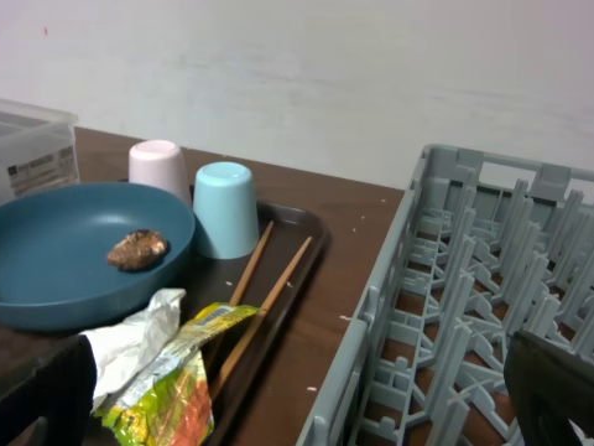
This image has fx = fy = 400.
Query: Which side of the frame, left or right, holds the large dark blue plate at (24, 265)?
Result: Left.
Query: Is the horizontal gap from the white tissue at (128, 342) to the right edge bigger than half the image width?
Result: Yes.
